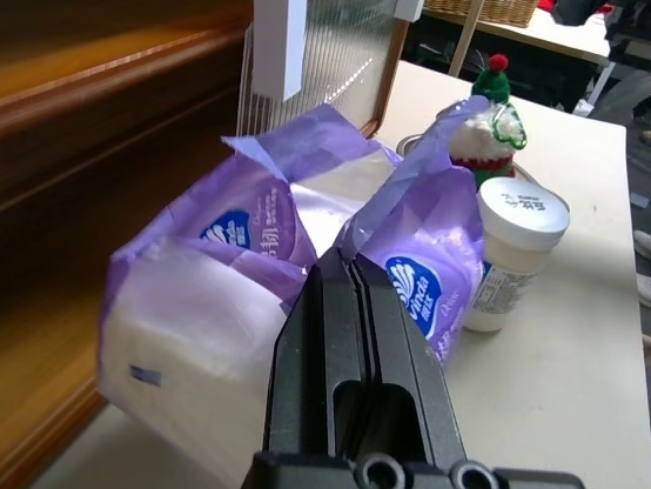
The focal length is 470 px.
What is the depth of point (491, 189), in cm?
30.5
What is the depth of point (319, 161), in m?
0.151
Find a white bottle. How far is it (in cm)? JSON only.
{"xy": [527, 220], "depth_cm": 28.1}
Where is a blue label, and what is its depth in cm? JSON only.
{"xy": [417, 285], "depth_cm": 13.0}
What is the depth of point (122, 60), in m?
0.178
